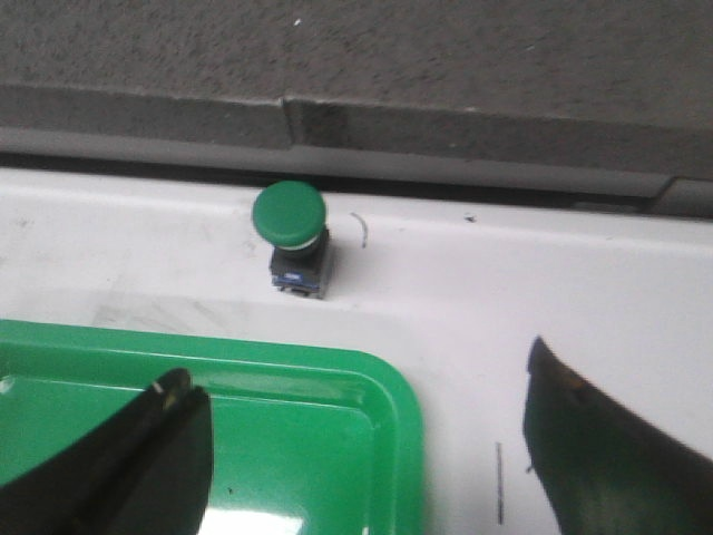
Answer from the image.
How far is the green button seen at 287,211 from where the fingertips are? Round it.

17 cm

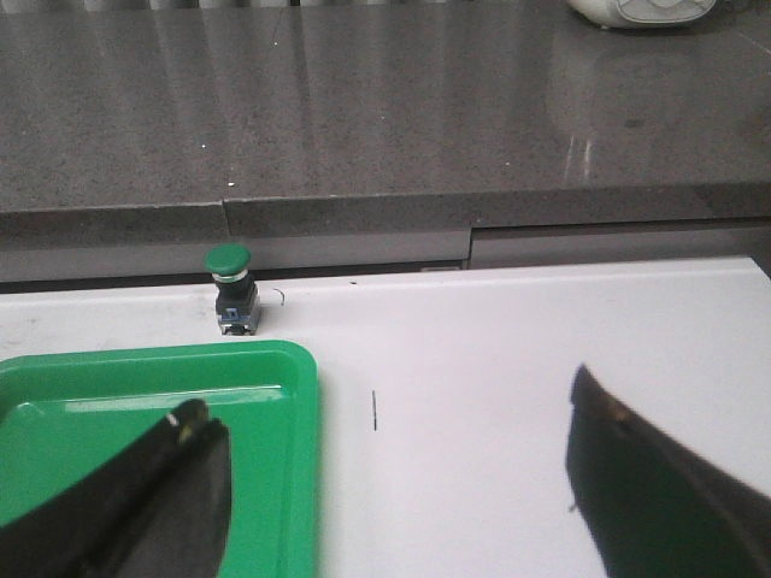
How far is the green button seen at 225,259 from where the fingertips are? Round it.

40 cm

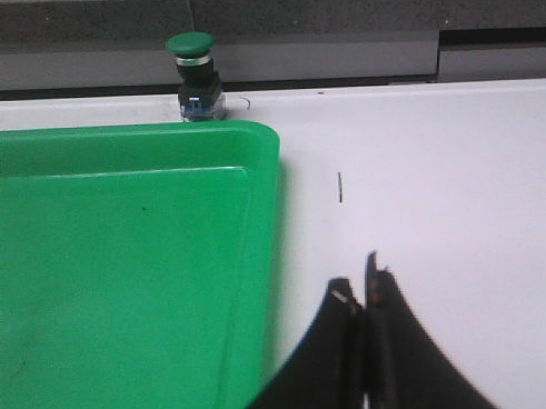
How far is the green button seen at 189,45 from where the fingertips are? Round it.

37 cm

